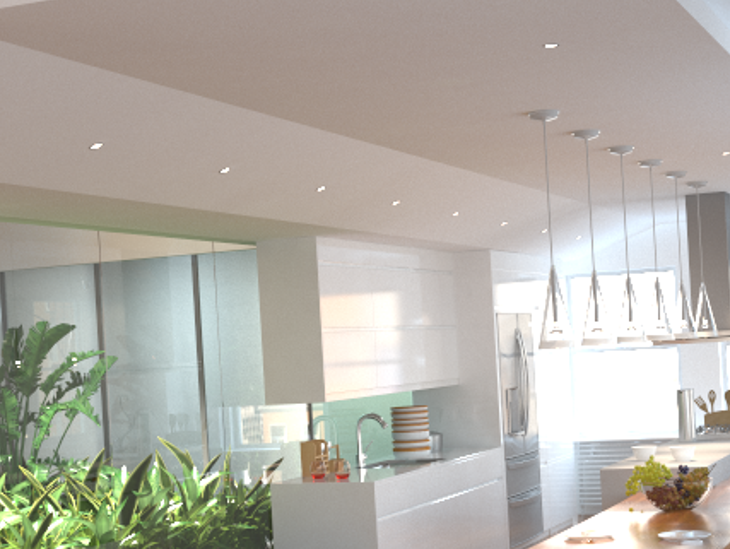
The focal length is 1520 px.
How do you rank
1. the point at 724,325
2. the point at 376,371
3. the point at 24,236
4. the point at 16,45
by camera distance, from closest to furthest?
the point at 16,45, the point at 24,236, the point at 376,371, the point at 724,325

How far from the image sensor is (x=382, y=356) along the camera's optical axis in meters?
9.79

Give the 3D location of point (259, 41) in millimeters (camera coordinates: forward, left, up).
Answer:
(4631, 321, 701)

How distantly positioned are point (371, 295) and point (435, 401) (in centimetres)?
186

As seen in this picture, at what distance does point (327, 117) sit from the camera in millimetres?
6173

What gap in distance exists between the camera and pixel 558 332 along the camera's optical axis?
20.6ft

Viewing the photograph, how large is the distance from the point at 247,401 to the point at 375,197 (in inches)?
61.7

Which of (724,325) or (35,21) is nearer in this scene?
(35,21)

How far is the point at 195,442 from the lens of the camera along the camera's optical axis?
8.25 m

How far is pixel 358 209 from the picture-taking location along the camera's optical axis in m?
8.23

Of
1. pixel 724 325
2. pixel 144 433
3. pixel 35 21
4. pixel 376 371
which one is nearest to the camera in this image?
pixel 35 21

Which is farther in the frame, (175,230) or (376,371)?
(376,371)

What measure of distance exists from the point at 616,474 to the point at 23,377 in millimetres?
3444

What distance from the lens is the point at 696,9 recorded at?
15.5 feet

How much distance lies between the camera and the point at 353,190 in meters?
7.77

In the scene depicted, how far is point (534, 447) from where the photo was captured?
11.8 metres

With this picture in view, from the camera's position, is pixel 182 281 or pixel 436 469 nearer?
pixel 182 281

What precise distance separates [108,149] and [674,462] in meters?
4.31

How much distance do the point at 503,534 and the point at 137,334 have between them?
420 cm

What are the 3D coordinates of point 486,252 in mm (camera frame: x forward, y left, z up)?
(11174, -892, 160)

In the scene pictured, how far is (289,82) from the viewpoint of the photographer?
5.35m

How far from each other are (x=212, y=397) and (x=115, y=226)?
1333 mm

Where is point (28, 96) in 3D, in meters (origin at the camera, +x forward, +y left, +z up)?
(4.89, 1.08, 0.57)
